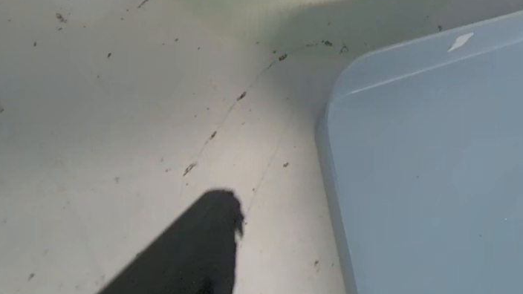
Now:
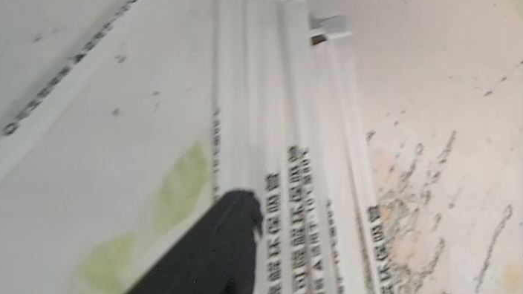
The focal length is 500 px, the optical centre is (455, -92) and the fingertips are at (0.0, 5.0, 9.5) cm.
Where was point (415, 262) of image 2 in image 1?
out of view
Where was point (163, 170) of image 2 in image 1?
out of view
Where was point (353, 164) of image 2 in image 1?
out of view
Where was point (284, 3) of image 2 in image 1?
out of view
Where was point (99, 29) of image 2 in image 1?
out of view
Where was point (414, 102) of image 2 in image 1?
[50, 251]
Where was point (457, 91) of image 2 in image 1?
[131, 194]
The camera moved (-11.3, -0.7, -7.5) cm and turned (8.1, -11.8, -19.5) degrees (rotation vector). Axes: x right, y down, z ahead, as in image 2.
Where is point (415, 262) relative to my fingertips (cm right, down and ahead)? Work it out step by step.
Match in image 1: out of view, so can't triangulate
Depth ≈ 23.2 cm
Right of the camera ≈ -1.8 cm
Down from the camera ≈ 15.3 cm
Offset = (right, down, depth) - fingertips = (-1.8, 15.3, 23.2) - (0.0, 5.0, 9.5) = (-1.8, 10.3, 13.7) cm
Between the fingers? no
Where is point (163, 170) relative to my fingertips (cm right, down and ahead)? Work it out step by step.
Match in image 1: out of view, so can't triangulate
Depth ≈ 20.2 cm
Right of the camera ≈ -11.8 cm
Down from the camera ≈ 9.8 cm
Offset = (right, down, depth) - fingertips = (-11.8, 9.8, 20.2) - (0.0, 5.0, 9.5) = (-11.8, 4.8, 10.7) cm
Between the fingers? no
